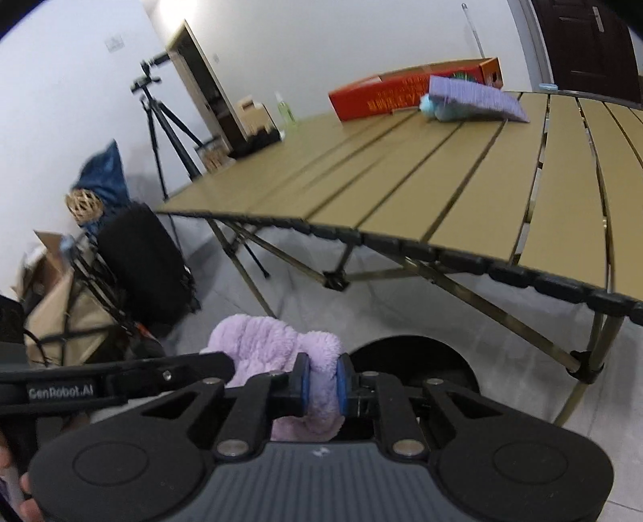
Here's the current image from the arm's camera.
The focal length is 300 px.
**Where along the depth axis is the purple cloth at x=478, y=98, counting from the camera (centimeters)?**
Approximately 28.6 centimeters.

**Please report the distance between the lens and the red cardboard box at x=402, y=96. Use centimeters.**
Approximately 44.8 centimeters.

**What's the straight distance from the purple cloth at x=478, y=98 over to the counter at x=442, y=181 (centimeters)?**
Approximately 18.9 centimeters.

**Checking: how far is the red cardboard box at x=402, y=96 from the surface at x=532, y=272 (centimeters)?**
Approximately 47.0 centimeters.

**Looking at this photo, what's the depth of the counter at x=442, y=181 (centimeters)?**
Approximately 22.9 centimeters.

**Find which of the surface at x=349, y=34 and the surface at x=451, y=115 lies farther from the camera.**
The surface at x=349, y=34.

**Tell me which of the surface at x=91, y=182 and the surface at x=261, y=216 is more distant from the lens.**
The surface at x=91, y=182.

